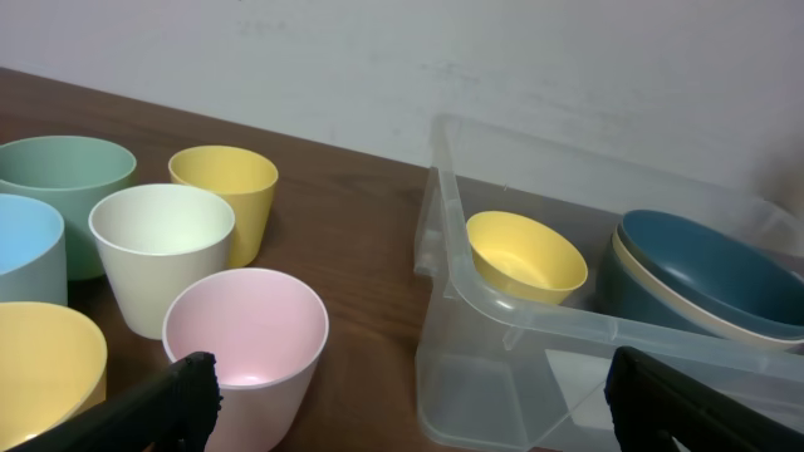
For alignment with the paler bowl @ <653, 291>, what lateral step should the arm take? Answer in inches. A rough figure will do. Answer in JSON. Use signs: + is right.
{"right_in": 8}
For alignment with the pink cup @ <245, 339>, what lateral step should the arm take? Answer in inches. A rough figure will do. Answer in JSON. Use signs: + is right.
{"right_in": -4}
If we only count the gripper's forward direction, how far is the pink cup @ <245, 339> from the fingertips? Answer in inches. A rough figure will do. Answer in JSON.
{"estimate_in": 5}
